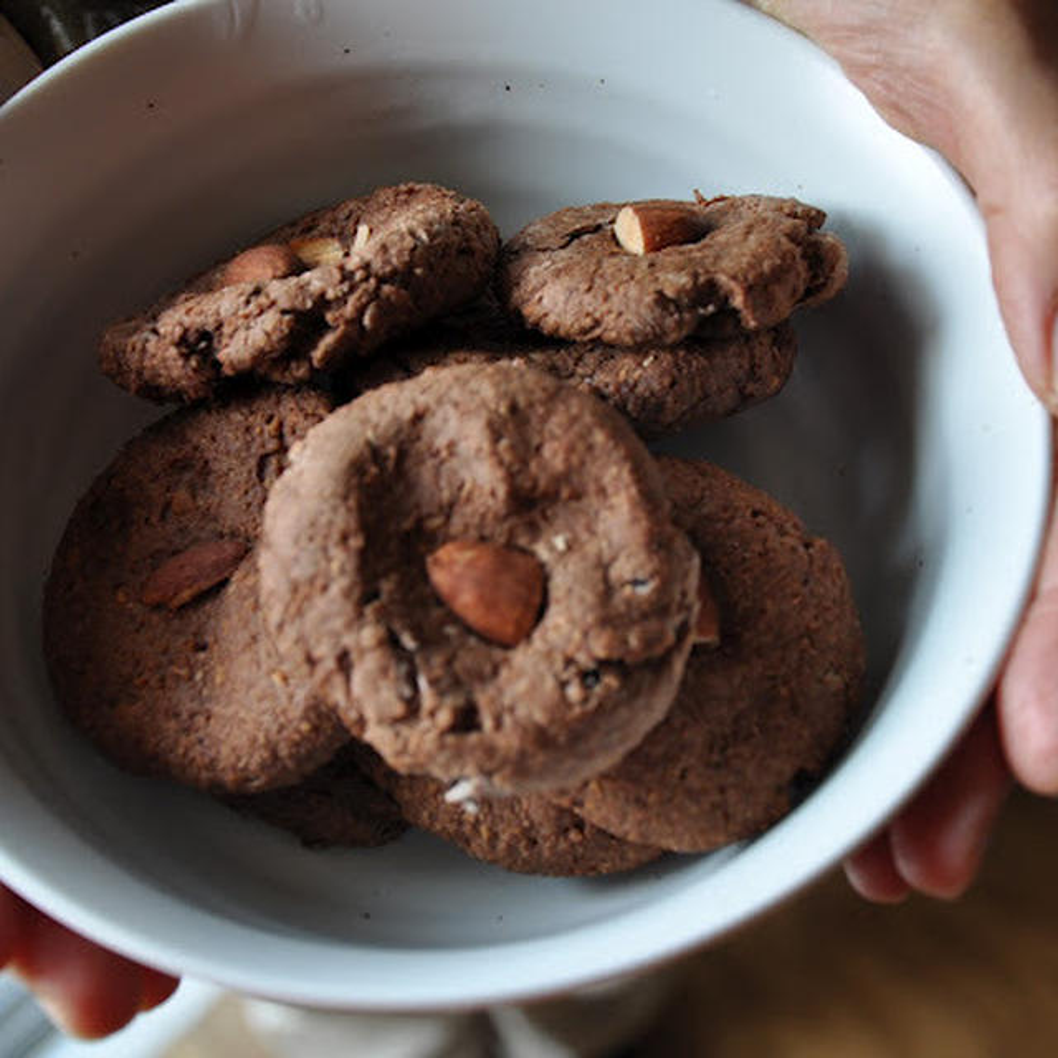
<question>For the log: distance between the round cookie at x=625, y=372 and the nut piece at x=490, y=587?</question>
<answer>Straight line: 5.0 cm.</answer>
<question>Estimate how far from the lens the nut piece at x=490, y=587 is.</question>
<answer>23.1 cm from the camera.</answer>
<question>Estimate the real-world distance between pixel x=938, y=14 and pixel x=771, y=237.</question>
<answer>Looks like 4.6 cm.</answer>
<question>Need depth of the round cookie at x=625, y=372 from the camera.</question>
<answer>The round cookie at x=625, y=372 sits about 26.4 cm away.</answer>
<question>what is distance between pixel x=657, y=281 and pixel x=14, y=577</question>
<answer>11.4 cm</answer>
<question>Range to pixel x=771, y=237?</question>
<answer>Estimated at 26.6 cm.</answer>
